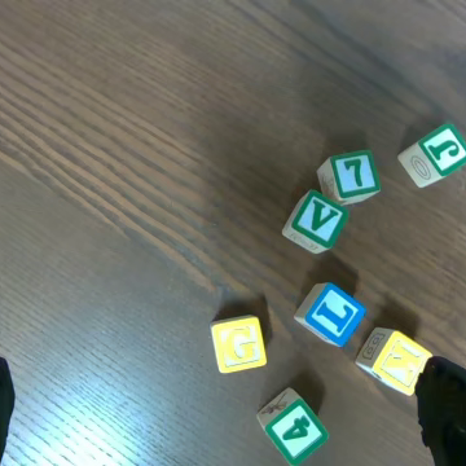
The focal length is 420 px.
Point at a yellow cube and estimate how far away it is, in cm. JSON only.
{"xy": [236, 332], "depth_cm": 26.3}
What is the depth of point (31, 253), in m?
0.295
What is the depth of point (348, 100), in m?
0.321
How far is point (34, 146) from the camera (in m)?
0.307
